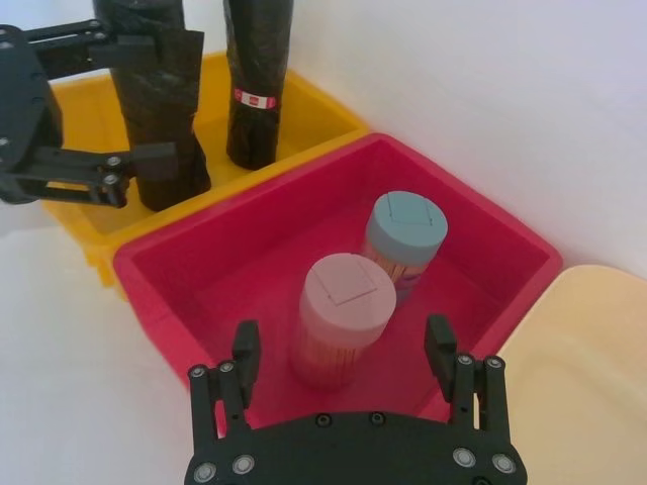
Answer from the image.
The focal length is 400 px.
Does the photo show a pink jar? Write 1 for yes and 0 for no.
1
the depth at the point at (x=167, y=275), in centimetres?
Maybe 24 centimeters.
